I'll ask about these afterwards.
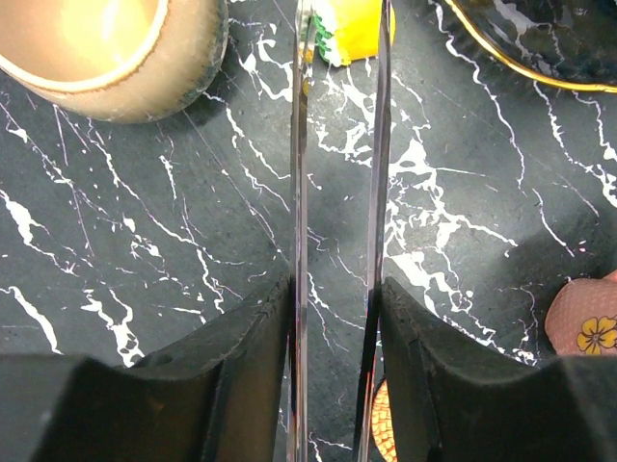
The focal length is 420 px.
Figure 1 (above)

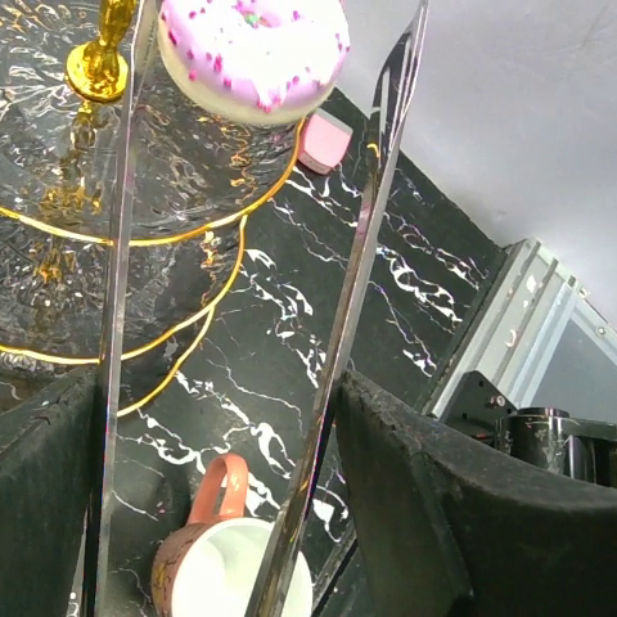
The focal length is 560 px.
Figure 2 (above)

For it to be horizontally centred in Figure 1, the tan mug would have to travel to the right.
